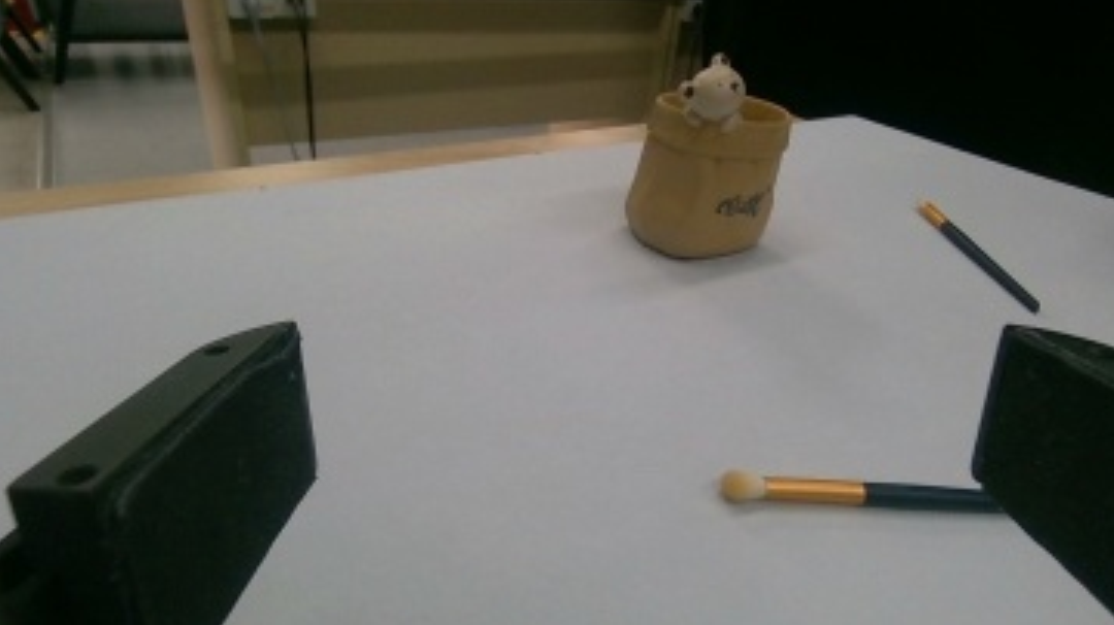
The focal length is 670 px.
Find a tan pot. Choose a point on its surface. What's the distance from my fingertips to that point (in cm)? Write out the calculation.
Where the fingertips would meet: pixel (629, 381), depth: about 11.4 cm
Tan pot: pixel (707, 177), depth: about 35.4 cm
Ahead = object depth - fingertip depth = 35.4 - 11.4 = 24.0 cm
Right of the fingertips: about 6.1 cm
Down from the fingertips: about -9.2 cm
Straight-line distance = sqrt(ahead^2 + right^2 + down^2) = sqrt(24.0^2 + 6.1^2 + (-9.2)^2) = 26.4 cm
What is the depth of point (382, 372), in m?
0.268
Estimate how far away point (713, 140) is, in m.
0.344
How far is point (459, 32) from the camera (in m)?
1.645
